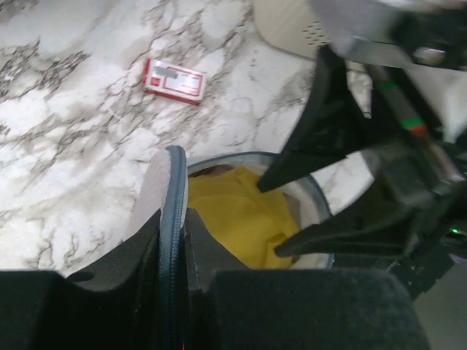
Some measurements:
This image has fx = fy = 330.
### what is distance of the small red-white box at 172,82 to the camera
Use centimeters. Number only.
37.8

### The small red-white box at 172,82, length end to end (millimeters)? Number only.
72

